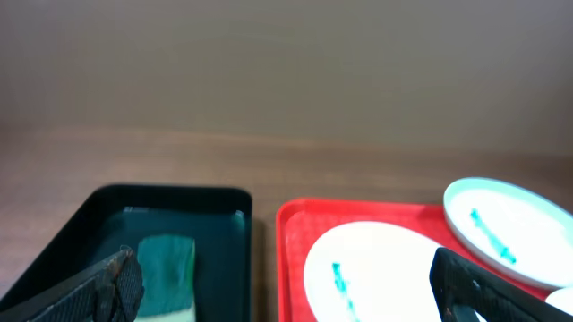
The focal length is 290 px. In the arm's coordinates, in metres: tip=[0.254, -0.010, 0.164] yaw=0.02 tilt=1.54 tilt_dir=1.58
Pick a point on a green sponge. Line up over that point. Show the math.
Green sponge: at (166, 250)
Where the gripper would land: below the image
Offset right in the image ≈ -0.100 m
Offset up in the image ≈ 0.137 m
Image right, in the arm's axes = (cos(yaw), sin(yaw)) = (cos(0.02), sin(0.02)) = (1.000, 0.020)
Image up, in the arm's axes = (-sin(yaw), cos(yaw)) = (-0.020, 1.000)
Move = offset right · image right + offset up · image up = -0.100 · (1.000, 0.020) + 0.137 · (-0.020, 1.000) = (-0.103, 0.135) m
Target = tip + move = (0.254, -0.010) + (-0.103, 0.135) = (0.151, 0.125) m
Length of the move = √((-0.103)² + 0.135²) = 0.170 m
Lined up to begin with (within 0.02 m)? 0.170 ≥ 0.02, so no
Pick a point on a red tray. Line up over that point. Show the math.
Red tray: at (307, 216)
Where the gripper would land: below the image
Offset right in the image ≈ 0.047 m
Offset up in the image ≈ 0.245 m
Image right, in the arm's axes = (cos(yaw), sin(yaw)) = (cos(0.02), sin(0.02)) = (1.000, 0.020)
Image up, in the arm's axes = (-sin(yaw), cos(yaw)) = (-0.020, 1.000)
Move = offset right · image right + offset up · image up = 0.047 · (1.000, 0.020) + 0.245 · (-0.020, 1.000) = (0.042, 0.246) m
Target = tip + move = (0.254, -0.010) + (0.042, 0.246) = (0.296, 0.236) m
Length of the move = √(0.042² + 0.246²) = 0.250 m
Lined up to begin with (within 0.02 m)? 0.250 ≥ 0.02, so no
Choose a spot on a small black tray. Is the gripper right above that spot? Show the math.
Small black tray: at (128, 213)
Where the gripper would land: below the image
Offset right in the image ≈ -0.179 m
Offset up in the image ≈ 0.219 m
Image right, in the arm's axes = (cos(yaw), sin(yaw)) = (cos(0.02), sin(0.02)) = (1.000, 0.020)
Image up, in the arm's axes = (-sin(yaw), cos(yaw)) = (-0.020, 1.000)
Move = offset right · image right + offset up · image up = -0.179 · (1.000, 0.020) + 0.219 · (-0.020, 1.000) = (-0.183, 0.215) m
Target = tip + move = (0.254, -0.010) + (-0.183, 0.215) = (0.071, 0.205) m
Length of the move = √((-0.183)² + 0.215²) = 0.282 m
Lined up (within 0.02 m)? 0.282 ≥ 0.02, so no
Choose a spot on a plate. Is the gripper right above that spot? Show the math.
Plate: at (508, 224)
Where the gripper would land: below the image
Offset right in the image ≈ 0.333 m
Offset up in the image ≈ 0.250 m
Image right, in the arm's axes = (cos(yaw), sin(yaw)) = (cos(0.02), sin(0.02)) = (1.000, 0.020)
Image up, in the arm's axes = (-sin(yaw), cos(yaw)) = (-0.020, 1.000)
Move = offset right · image right + offset up · image up = 0.333 · (1.000, 0.020) + 0.250 · (-0.020, 1.000) = (0.328, 0.257) m
Target = tip + move = (0.254, -0.010) + (0.328, 0.257) = (0.582, 0.247) m
Length of the move = √(0.328² + 0.257²) = 0.417 m
Lined up (within 0.02 m)? 0.417 ≥ 0.02, so no
